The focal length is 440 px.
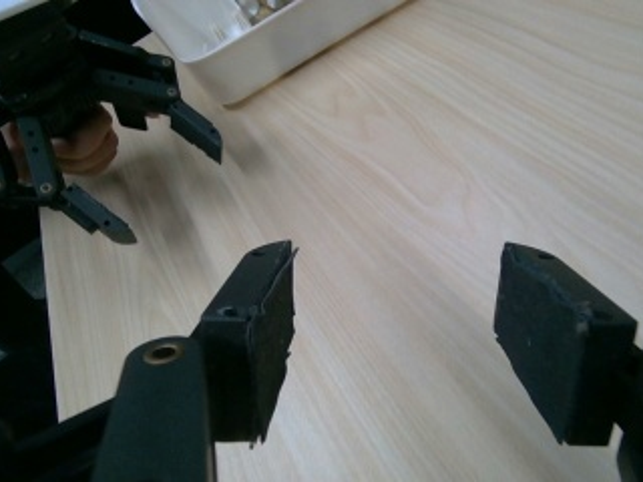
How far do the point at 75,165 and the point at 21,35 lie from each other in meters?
0.098

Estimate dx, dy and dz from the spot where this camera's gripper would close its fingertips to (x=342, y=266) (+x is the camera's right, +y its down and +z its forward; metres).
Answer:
(-0.005, 0.007, 0.121)

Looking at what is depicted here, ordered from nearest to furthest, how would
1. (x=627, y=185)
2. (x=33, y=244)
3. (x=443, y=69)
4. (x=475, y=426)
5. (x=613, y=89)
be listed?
1. (x=475, y=426)
2. (x=627, y=185)
3. (x=613, y=89)
4. (x=443, y=69)
5. (x=33, y=244)

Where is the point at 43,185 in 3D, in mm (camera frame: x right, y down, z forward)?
(-147, -29, 241)

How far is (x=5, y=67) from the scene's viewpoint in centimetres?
24.1

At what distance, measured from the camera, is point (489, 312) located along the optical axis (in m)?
0.187

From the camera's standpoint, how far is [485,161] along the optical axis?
233 millimetres

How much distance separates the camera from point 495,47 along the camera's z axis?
0.285 m

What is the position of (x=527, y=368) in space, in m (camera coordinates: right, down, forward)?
(0.041, 0.026, 0.084)

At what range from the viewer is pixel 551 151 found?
0.722 feet

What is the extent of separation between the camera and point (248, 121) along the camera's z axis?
349 mm

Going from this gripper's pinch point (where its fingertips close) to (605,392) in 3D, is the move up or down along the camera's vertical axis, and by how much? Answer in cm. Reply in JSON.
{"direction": "down", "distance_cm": 1.9}

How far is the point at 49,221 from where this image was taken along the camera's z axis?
1.236 ft

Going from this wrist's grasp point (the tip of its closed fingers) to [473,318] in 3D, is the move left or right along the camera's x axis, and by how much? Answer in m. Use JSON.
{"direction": "right", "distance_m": 0.050}

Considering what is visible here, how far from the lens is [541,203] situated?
0.206 metres

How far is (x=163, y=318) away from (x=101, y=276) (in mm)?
76

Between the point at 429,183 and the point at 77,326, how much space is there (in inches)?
9.30

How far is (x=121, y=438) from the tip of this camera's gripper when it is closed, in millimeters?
73

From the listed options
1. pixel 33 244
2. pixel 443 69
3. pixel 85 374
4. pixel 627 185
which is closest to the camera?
pixel 627 185

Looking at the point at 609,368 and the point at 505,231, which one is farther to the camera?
the point at 505,231

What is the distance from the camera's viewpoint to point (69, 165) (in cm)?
31.4

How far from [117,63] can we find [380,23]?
0.204m

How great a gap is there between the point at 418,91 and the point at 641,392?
25.9cm

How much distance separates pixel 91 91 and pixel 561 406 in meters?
0.291

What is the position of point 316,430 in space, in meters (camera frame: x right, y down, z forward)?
(-0.002, 0.082, 0.188)

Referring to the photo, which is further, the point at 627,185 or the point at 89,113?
the point at 89,113

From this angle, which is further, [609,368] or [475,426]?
[475,426]
